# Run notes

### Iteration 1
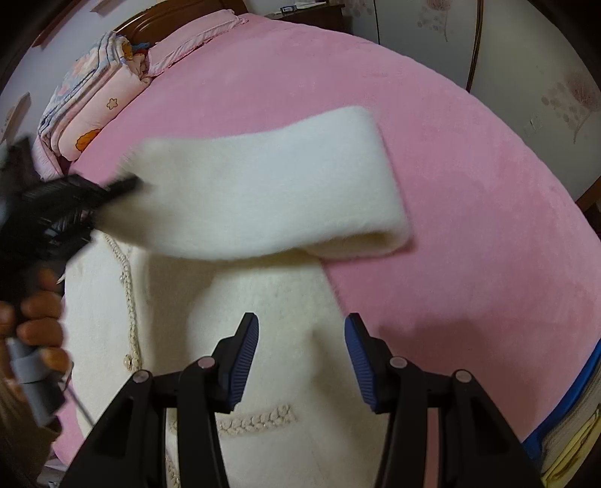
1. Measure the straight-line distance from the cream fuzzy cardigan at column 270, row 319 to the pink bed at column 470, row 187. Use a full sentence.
The vector from the cream fuzzy cardigan at column 270, row 319 to the pink bed at column 470, row 187 has a length of 23.5 centimeters.
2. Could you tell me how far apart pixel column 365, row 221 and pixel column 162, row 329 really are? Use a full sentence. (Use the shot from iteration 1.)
The distance separating pixel column 365, row 221 and pixel column 162, row 329 is roughly 23.9 centimeters.

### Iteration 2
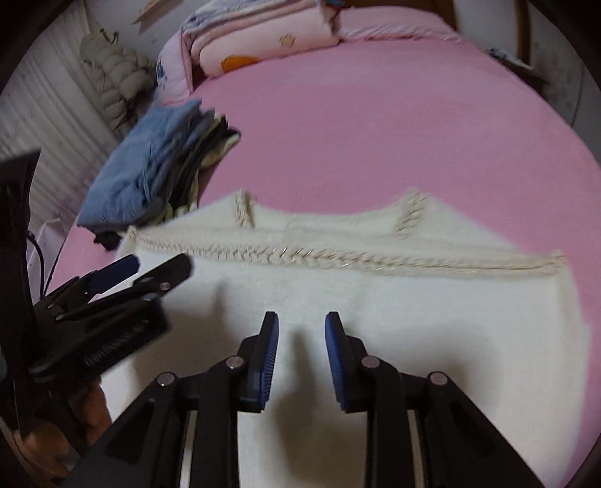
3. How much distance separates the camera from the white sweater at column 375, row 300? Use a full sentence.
Relative to the camera, the white sweater at column 375, row 300 sits at a depth of 16.0 centimeters.
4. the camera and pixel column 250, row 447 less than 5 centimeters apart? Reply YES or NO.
NO
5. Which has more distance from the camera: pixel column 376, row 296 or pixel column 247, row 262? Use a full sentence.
Looking at pixel column 247, row 262 and pixel column 376, row 296, the one further back is pixel column 247, row 262.
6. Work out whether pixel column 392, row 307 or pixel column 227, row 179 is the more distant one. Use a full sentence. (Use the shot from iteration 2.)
Out of pixel column 392, row 307 and pixel column 227, row 179, the one further from the camera is pixel column 227, row 179.
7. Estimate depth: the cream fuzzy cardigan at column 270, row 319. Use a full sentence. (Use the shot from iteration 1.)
Relative to the camera, the cream fuzzy cardigan at column 270, row 319 sits at a depth of 18.8 centimeters.
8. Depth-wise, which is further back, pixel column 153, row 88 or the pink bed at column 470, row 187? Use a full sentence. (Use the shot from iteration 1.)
Of pixel column 153, row 88 and the pink bed at column 470, row 187, the one sitting further away is pixel column 153, row 88.
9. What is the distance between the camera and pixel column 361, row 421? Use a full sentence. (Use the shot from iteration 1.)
The range from the camera to pixel column 361, row 421 is 13.8 centimeters.
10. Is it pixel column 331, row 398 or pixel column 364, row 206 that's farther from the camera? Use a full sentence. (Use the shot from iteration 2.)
For pixel column 331, row 398 versus pixel column 364, row 206, the deeper object is pixel column 364, row 206.
